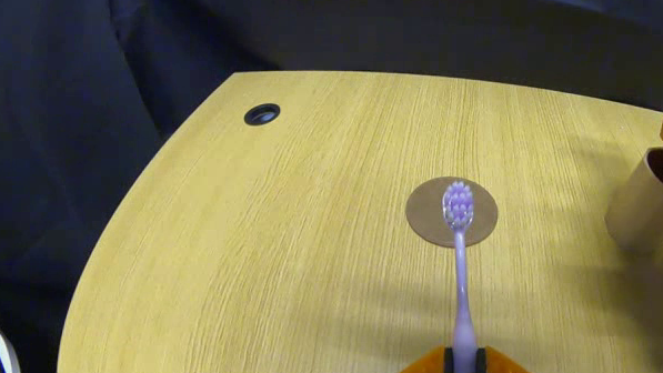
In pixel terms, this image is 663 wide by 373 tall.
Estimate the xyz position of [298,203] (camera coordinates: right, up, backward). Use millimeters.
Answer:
(-37, -21, -392)

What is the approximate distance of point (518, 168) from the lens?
0.377 meters

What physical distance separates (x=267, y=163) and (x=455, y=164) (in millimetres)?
234

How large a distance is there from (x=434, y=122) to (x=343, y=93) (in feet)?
0.544

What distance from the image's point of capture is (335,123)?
494 mm

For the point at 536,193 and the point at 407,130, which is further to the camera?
the point at 407,130

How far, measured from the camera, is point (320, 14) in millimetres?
529

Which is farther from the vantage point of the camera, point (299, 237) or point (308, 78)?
point (308, 78)

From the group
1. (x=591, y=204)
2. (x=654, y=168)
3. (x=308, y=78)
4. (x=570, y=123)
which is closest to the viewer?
(x=654, y=168)

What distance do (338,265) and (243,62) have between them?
51.7cm

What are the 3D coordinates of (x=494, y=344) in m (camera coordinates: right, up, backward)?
(0.120, -0.145, -0.235)

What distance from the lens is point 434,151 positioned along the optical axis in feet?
1.378

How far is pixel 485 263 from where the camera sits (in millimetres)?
294

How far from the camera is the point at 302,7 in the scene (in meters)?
0.524

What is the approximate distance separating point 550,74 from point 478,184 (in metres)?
0.304

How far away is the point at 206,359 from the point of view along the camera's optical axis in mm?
276

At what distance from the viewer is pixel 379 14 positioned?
1.644ft

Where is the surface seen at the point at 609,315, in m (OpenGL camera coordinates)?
(0.234, -0.133, -0.221)

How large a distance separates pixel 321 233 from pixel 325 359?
14.0 centimetres

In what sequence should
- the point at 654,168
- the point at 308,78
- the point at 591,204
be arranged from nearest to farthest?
the point at 654,168 → the point at 591,204 → the point at 308,78

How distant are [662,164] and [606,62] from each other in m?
0.305

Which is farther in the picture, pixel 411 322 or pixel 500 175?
pixel 500 175

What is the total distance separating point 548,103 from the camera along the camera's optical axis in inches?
18.42
